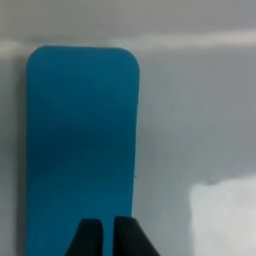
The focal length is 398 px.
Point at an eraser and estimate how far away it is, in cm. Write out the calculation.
Location: (81, 145)
Endpoints: (26, 167), (134, 171)
Size in pixels = √((134 − 26)² + (171 − 167)²) = 108 px
Physical size ≈ 5.0 cm
Distance = focal length × physical size / size in pixels = 398 × 5.0 / 108 = 18.4 cm
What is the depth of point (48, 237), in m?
0.187
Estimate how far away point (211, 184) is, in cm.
21.5
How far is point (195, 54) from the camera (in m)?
0.208
